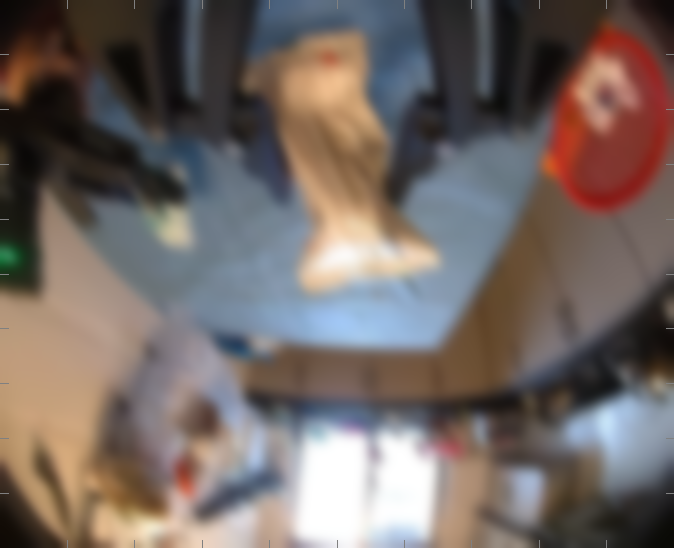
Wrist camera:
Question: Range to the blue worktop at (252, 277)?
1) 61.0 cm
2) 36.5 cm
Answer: 2)

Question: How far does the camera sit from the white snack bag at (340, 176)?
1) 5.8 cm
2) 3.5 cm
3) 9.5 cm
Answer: 3)

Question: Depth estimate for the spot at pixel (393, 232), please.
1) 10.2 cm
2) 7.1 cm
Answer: 1)

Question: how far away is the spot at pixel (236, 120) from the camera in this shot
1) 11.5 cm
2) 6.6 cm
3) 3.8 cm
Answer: 2)

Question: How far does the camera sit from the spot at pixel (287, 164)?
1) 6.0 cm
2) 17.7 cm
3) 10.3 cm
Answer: 3)

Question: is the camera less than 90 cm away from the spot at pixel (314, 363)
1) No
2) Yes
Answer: 1)

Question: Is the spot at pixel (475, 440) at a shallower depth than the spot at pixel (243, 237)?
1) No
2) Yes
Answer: 1)

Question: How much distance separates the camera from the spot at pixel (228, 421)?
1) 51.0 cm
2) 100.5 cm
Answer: 2)

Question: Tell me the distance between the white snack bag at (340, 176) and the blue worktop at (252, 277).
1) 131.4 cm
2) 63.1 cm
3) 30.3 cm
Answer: 3)

